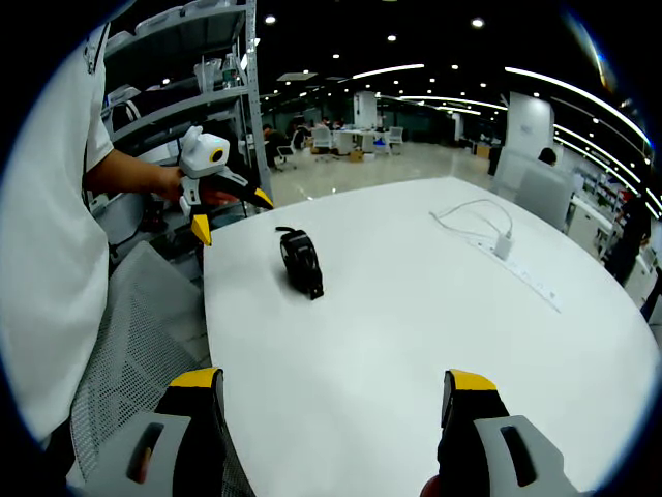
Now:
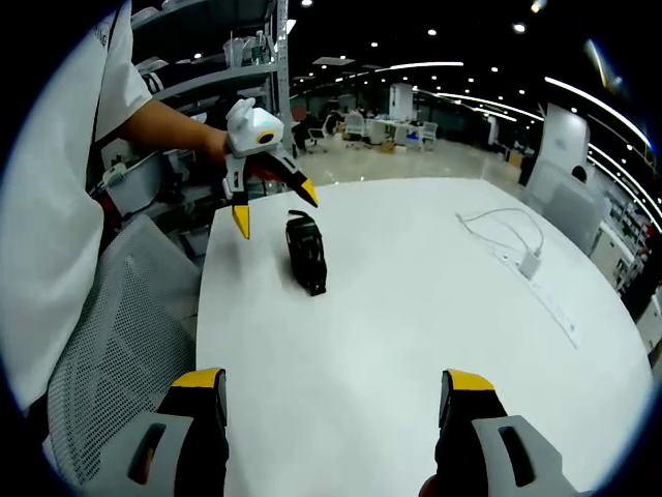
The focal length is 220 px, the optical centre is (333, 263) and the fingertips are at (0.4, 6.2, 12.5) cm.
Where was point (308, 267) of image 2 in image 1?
[306, 275]
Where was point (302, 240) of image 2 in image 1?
[298, 251]
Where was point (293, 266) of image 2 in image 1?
[289, 276]
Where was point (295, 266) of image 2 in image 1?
[291, 275]
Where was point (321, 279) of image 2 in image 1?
[318, 284]
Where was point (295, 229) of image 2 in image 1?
[290, 242]
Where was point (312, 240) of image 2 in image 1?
[307, 250]
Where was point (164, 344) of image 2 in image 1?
[179, 363]
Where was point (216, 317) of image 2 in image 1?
[225, 331]
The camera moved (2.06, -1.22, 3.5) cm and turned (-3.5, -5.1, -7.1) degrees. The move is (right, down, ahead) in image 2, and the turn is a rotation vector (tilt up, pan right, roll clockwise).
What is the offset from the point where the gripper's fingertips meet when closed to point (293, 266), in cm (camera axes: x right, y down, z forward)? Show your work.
Match in image 1: (289, 276)
Lens distortion: small
Without the rotation = (289, 276) rotated by (3.5, 5.1, 7.1) degrees = (309, 258)
Shift in x = 309 − 293 = 16 px
Pixels from centre = 309 − 333 = -24 px
Depth = (focal length × move right − pixels from centre × move ahead) ÷ shift = (220 × 2.06 − (-24) × 3.5) ÷ 16 = (453.2 − (-84)) ÷ 16 = 537.2 ÷ 16 = 33.6 cm
Right of the camera = (x − centre x) × depth ÷ focal length = (293 − 333) × 33.6 ÷ 220 = -6.1 cm
Down from the camera = (y − centre y) × depth ÷ focal length = (266 − 263) × 33.6 ÷ 220 = 0.5 cm
Offset = (right, down, depth) − fingertips = (-6.1, 0.5, 33.6) − (0.4, 6.2, 12.5) = (-6.5, -5.7, 21.1) cm
Would closing now pinch that exact spot? no
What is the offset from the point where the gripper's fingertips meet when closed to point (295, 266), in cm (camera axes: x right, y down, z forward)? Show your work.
Match in image 1: (291, 275)
Lens distortion: small
Without the rotation = (291, 275) rotated by (3.5, 5.1, 7.1) degrees = (311, 257)
Shift in x = 311 − 295 = 16 px
Pixels from centre = 311 − 333 = -22 px
Depth = (focal length × move right − pixels from centre × move ahead) ÷ shift = (220 × 2.06 − (-22) × 3.5) ÷ 16 = (453.2 − (-77)) ÷ 16 = 530.2 ÷ 16 = 33.1 cm
Right of the camera = (x − centre x) × depth ÷ focal length = (295 − 333) × 33.1 ÷ 220 = -5.7 cm
Down from the camera = (y − centre y) × depth ÷ focal length = (266 − 263) × 33.1 ÷ 220 = 0.5 cm
Offset = (right, down, depth) − fingertips = (-5.7, 0.5, 33.1) − (0.4, 6.2, 12.5) = (-6.1, -5.7, 20.6) cm
Would closing now pinch that exact spot? no
